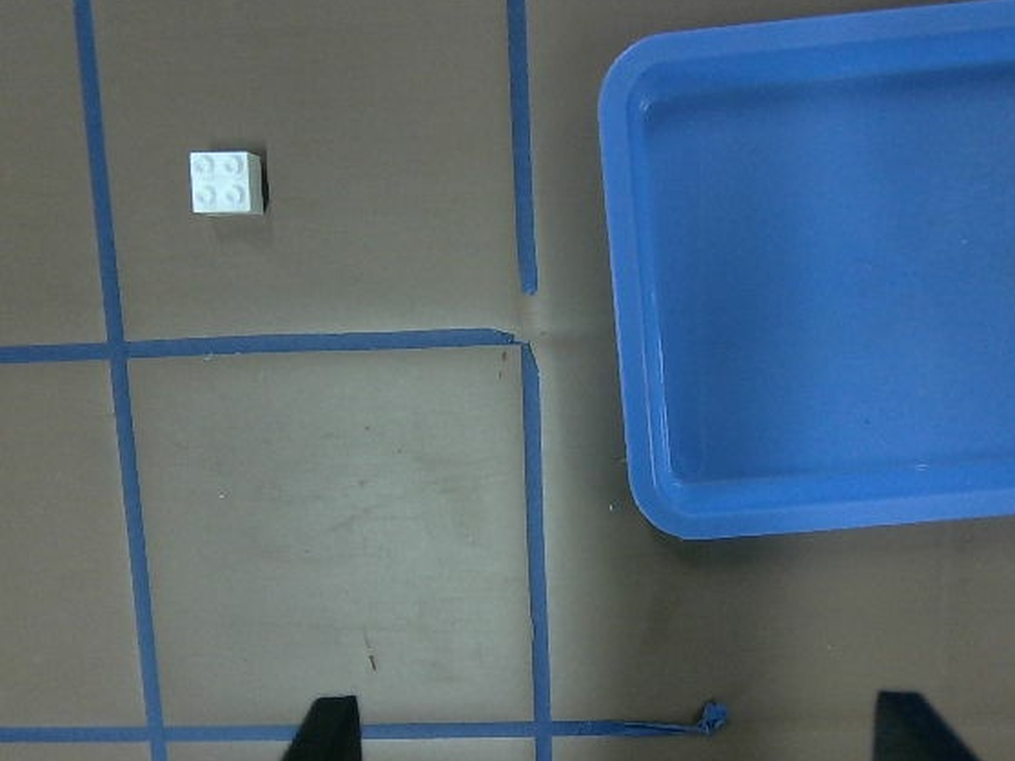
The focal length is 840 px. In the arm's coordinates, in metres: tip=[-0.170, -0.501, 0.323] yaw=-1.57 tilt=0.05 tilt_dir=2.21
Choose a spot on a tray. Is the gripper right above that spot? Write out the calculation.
Tray: at (872, 207)
Spot straight below the gripper: (601, 423)
Error right in the image ≈ 0.149 m
Error up in the image ≈ 0.120 m
Image right, in the arm's axes = (cos(yaw), sin(yaw)) = (cos(-1.57), sin(-1.57)) = (0.001, -1.000)
Image up, in the arm's axes = (-sin(yaw), cos(yaw)) = (1.000, 0.001)
Move = error right × image right + error up × image up = 0.149 × (0.001, -1.000) + 0.120 × (1.000, 0.001) = (0.120, -0.149) m
New position = tip + move = (-0.170, -0.501) + (0.120, -0.149) = (-0.050, -0.650) m
Distance to move = √(0.120² + (-0.149)²) = 0.191 m
Lined up (within 0.02 m)? 0.191 ≥ 0.02, so no
